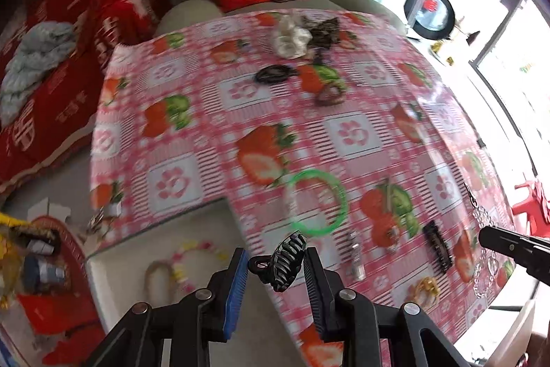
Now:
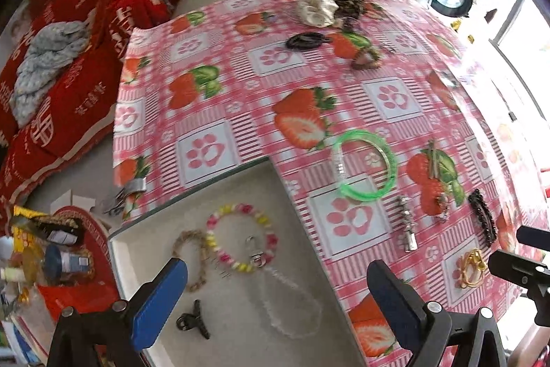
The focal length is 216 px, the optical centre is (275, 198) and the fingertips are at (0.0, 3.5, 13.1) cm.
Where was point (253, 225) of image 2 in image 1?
[213, 260]
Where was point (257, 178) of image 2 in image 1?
[216, 215]
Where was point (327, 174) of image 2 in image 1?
[281, 210]
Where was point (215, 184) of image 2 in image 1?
[179, 218]
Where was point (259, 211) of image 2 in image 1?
[217, 248]
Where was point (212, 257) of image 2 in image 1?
[178, 288]
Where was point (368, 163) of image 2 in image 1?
[321, 200]
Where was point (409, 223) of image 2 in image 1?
[358, 255]
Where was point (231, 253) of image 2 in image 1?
[194, 284]
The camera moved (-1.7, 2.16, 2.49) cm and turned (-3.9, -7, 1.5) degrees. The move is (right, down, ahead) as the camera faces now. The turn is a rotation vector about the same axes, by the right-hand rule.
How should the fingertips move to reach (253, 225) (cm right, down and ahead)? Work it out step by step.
In image 1: (213, 260)
Lens distortion: too large to triangulate
Estimated depth ≈ 20.6 cm
Right of the camera = (x − centre x) × depth / focal length = (253 − 275) × 20.6 / 216 = -2.1 cm
Down from the camera = (y − centre y) × depth / focal length = (225 − 198) × 20.6 / 216 = 2.6 cm
Offset = (right, down, depth) − fingertips = (-2.1, 2.6, 20.6) − (0.0, 3.5, 13.1) = (-2.1, -0.9, 7.5) cm
Between the fingers? no
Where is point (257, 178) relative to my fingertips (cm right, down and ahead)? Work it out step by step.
In image 1: (216, 215)
Lens distortion: small
Without the rotation = (216, 215) rotated by (3.9, 7, -1.5) degrees = (244, 201)
Disparity in y = 201 − 178 = 23 px
Pixels from centre = 201 − 198 = 3 px
Depth = (focal length × move down − pixels from centre × move ahead) / disparity = (216 × 2.16 − 3 × 2.49) / 23 = (466.56 − 7.47) / 23 = 459.09 / 23 = 20.0 cm
Right of the camera = (x − centre x) × depth / focal length = (257 − 275) × 20.0 / 216 = -1.7 cm
Down from the camera = (y − centre y) × depth / focal length = (178 − 198) × 20.0 / 216 = -1.9 cm
Offset = (right, down, depth) − fingertips = (-1.7, -1.9, 20.0) − (0.0, 3.5, 13.1) = (-1.7, -5.4, 6.9) cm
Between the fingers? no
